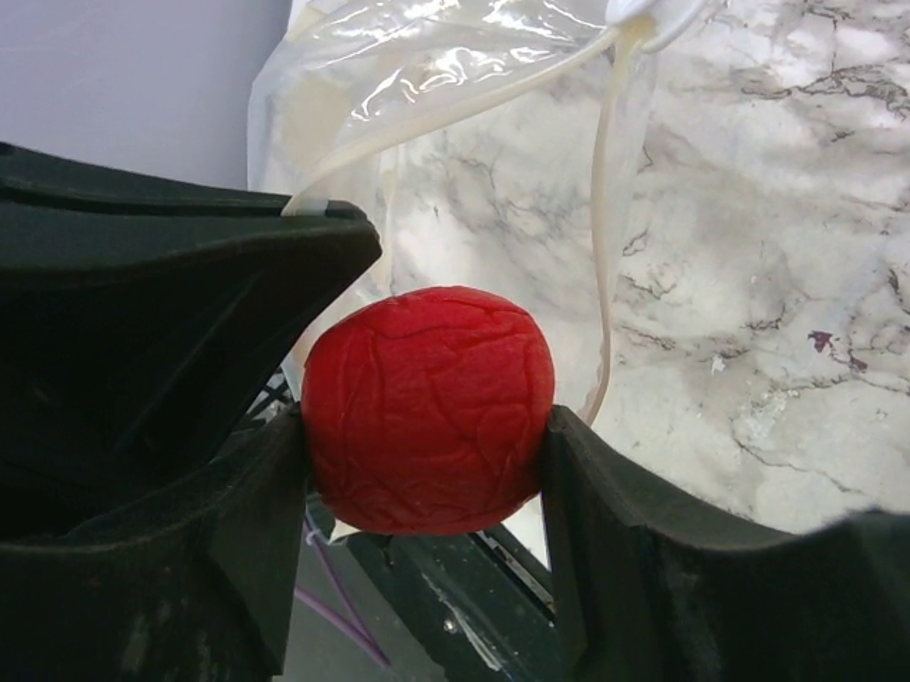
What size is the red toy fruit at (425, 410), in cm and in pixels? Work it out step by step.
Real span ≈ 5.5 cm
Edges: (303, 410), (549, 410)
Span in the image = 549 - 303 = 246 px
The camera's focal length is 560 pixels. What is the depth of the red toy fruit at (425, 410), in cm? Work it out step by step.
Depth = focal length * real span / span in the image = 560 * 5.5 / 246 = 12.5 cm
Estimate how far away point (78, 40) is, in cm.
47.5
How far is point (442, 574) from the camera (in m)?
0.435
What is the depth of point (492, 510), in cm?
12.6
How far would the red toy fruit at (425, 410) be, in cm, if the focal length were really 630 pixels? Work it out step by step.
Depth = focal length * real span / span in the image = 630 * 5.5 / 246 = 14.1 cm
